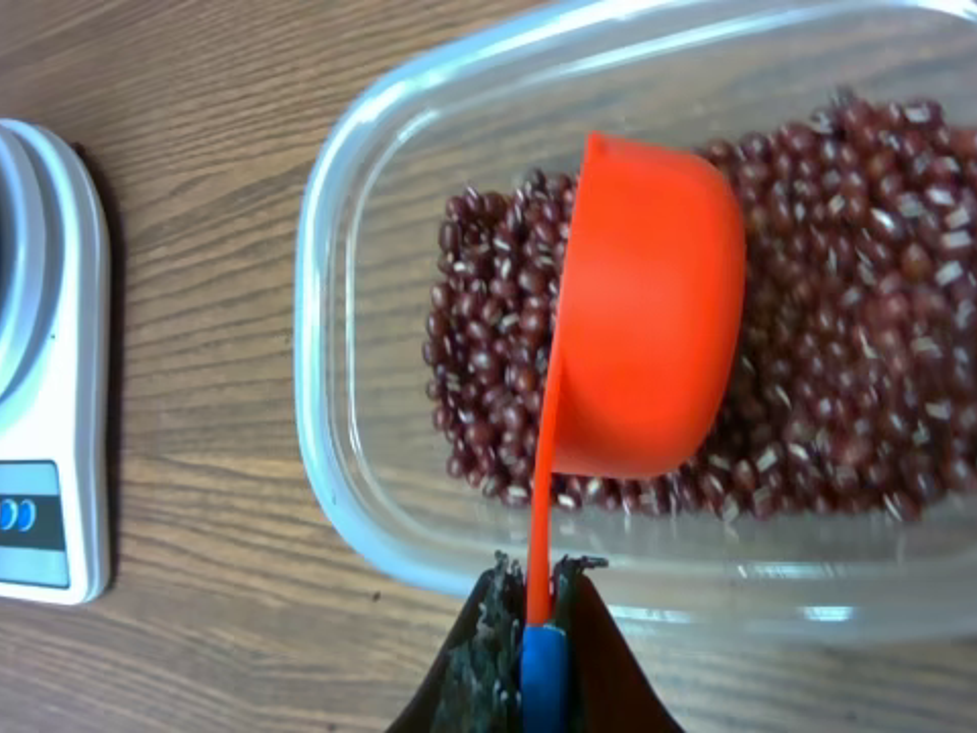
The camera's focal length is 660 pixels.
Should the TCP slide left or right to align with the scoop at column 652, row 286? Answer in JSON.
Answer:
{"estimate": "right"}
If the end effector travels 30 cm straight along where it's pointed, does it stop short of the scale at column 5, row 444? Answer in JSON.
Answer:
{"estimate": false}
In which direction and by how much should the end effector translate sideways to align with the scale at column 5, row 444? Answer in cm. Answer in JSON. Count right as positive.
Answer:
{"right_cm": -24.4}
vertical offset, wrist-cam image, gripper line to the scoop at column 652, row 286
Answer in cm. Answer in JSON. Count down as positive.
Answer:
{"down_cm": -3.8}
